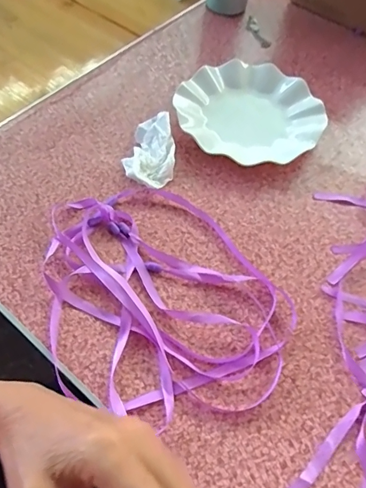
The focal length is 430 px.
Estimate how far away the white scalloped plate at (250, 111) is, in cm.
56.7
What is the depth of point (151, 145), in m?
0.503
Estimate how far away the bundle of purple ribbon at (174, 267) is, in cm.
42.8
